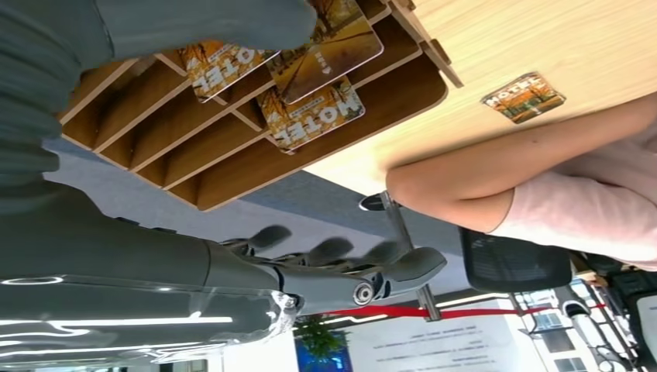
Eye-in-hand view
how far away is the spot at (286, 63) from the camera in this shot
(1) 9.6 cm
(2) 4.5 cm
1
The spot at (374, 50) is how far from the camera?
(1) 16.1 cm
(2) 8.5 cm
2
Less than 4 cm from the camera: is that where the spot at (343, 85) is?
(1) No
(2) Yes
1
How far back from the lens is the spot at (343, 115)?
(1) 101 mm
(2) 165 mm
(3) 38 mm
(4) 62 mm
1
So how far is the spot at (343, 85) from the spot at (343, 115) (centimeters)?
0.9 cm
